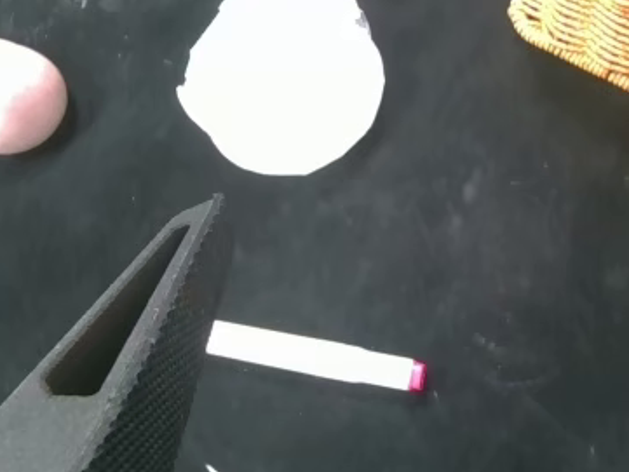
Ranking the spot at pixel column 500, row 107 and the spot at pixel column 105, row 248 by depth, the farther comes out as the spot at pixel column 105, row 248.
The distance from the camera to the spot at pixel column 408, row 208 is 28.1cm.
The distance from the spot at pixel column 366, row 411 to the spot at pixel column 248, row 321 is 7.6cm.
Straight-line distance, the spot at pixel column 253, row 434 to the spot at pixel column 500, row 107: 20.3cm.
